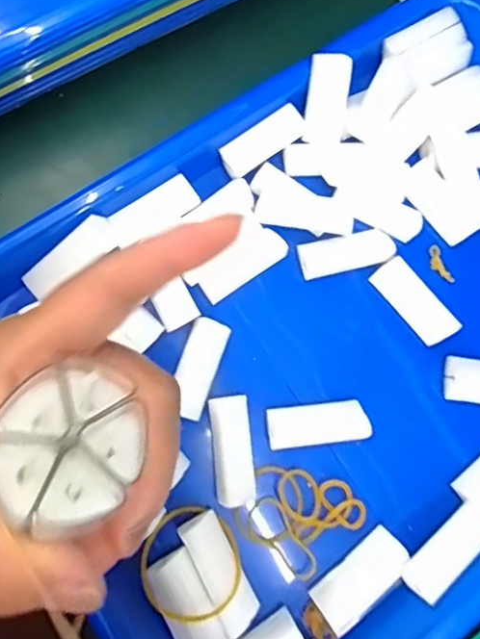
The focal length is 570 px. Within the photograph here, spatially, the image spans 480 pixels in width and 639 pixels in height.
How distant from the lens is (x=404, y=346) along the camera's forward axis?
0.294 m

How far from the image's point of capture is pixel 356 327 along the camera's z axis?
293mm

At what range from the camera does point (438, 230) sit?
298mm

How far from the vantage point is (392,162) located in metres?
0.292

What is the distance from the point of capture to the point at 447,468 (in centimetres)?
29.4

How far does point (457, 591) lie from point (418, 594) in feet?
0.053

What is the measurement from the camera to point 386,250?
0.295 meters

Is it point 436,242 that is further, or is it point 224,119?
point 436,242

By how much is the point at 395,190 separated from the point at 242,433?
146mm

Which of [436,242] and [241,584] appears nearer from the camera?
[241,584]

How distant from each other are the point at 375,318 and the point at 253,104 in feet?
0.409

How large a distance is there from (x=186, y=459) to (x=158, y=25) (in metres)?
0.207

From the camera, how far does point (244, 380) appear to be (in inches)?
11.12

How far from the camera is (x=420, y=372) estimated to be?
11.63 inches

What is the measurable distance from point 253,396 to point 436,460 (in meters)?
0.094

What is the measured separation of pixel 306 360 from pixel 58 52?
18.7 cm

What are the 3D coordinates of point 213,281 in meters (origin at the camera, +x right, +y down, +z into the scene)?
(-0.013, -0.020, 0.281)

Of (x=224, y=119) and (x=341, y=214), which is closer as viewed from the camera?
(x=224, y=119)

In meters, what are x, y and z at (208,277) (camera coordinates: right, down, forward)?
(-0.016, -0.022, 0.280)

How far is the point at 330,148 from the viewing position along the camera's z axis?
0.946 feet

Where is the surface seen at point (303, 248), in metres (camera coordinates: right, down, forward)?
(0.032, -0.038, 0.290)
